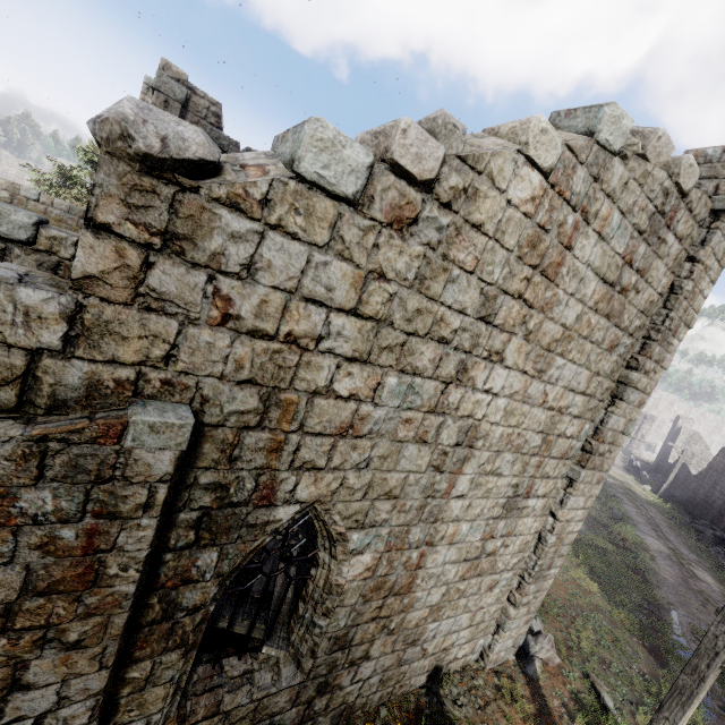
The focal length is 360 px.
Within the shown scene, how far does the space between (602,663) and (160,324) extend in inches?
553

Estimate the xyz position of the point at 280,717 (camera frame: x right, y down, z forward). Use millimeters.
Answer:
(-1278, 5526, 5641)

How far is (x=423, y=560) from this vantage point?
625 centimetres

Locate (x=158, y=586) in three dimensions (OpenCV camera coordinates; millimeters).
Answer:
(-2101, 2299, 3725)

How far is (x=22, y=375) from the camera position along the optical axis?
2.55 metres

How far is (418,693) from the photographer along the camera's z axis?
7.60 m

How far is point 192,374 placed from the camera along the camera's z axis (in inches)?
125

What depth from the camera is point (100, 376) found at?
2801 millimetres

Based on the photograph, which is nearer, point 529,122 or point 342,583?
point 529,122

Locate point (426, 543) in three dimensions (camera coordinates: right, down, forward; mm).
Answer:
(1083, 3057, 6133)

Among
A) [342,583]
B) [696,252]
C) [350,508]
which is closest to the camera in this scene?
[350,508]

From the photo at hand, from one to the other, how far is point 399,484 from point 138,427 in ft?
11.8

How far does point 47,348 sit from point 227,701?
5341 millimetres

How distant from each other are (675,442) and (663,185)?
4607 cm

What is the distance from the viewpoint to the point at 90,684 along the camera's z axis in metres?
3.32

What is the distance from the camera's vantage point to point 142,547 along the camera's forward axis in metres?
3.13

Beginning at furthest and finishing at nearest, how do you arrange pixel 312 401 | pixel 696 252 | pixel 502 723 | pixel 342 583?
pixel 502 723, pixel 696 252, pixel 342 583, pixel 312 401

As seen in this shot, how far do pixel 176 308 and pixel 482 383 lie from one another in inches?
166

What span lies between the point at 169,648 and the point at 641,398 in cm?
957

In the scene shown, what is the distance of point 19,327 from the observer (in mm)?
2453

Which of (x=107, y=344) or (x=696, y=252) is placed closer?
(x=107, y=344)

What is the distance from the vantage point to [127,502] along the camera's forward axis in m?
2.92

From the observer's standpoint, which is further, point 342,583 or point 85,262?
point 342,583
